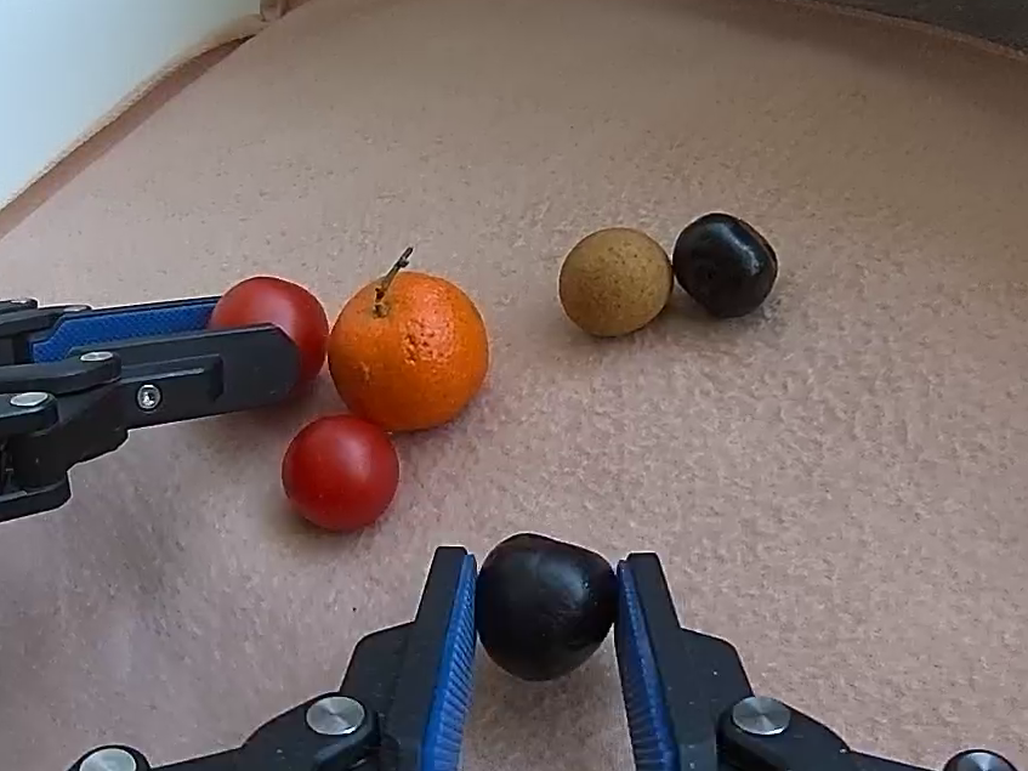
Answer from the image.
(1) Assuming they are the same real size, which would fill less of this camera's frame, the dark plum or the brown round fruit at pixel (614, 281)?
Solution: the brown round fruit
(2) Would the brown round fruit at pixel (614, 281) lead if the brown round fruit at pixel (614, 281) and the dark plum got reeled in toward the camera together?
Solution: no
